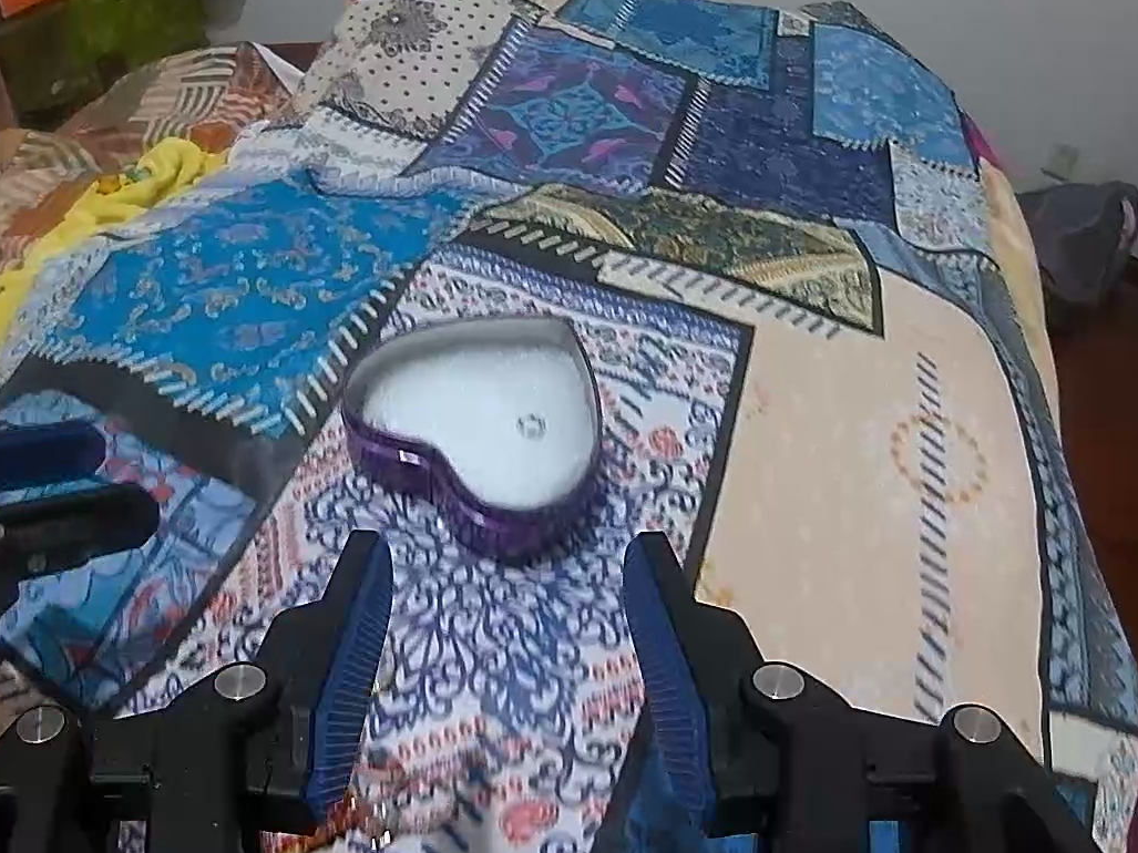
Query: distance camera the box
Answer in cm. Leave out the unit.
Result: 25.2
Query: Tell me if the box would slide into a 20 centimeters opening without touching the sides. (yes/no)
Result: Yes
